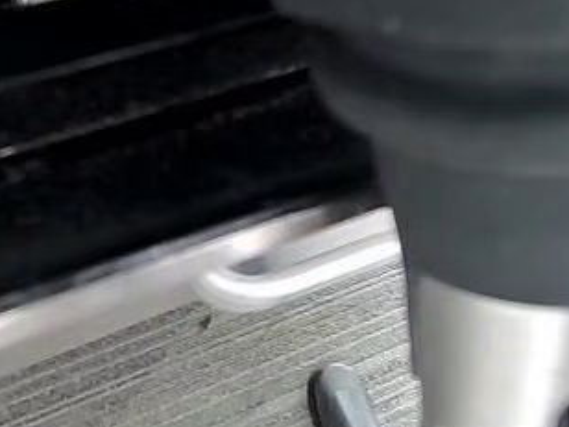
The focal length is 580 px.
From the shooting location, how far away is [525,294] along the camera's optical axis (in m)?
0.076

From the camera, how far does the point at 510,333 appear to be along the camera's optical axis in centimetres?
8.1

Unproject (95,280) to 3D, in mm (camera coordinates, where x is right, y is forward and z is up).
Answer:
(-25, 73, -9)

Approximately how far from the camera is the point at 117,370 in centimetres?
61.7

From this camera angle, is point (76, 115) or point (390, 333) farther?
point (390, 333)

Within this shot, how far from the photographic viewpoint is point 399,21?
59 mm

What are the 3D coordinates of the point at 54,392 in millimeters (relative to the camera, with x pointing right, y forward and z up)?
(-247, 587, -194)

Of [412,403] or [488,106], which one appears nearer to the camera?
[488,106]

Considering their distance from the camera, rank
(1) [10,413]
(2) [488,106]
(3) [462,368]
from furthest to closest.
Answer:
(1) [10,413] > (3) [462,368] > (2) [488,106]

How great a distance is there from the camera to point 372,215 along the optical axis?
0.089 meters

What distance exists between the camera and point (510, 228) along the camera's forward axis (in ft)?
0.234

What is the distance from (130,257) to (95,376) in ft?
1.942

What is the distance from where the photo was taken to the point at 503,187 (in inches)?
2.68

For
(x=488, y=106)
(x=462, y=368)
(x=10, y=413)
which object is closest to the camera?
(x=488, y=106)

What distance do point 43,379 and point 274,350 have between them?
0.264 m

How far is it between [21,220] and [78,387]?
0.590 meters

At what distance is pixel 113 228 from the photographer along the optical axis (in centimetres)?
7.4

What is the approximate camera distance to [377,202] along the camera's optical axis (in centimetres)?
8.8

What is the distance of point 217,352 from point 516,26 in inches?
25.20

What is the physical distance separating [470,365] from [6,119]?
0.238 feet

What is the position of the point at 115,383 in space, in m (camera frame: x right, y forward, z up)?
(-0.187, 0.612, -0.188)

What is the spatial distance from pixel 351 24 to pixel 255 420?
0.646m

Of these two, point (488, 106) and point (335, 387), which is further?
point (335, 387)
